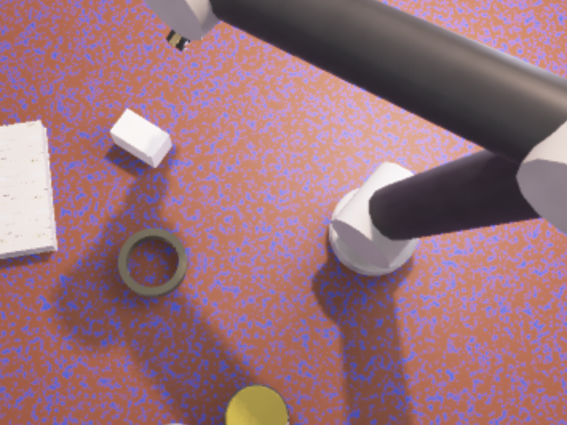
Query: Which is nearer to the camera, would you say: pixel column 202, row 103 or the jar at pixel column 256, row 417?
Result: The jar at pixel column 256, row 417
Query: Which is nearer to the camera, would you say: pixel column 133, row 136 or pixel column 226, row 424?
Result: Pixel column 226, row 424
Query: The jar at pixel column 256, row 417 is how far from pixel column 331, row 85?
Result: 53.9 centimetres
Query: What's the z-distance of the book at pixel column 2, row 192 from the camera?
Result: 107.9 centimetres
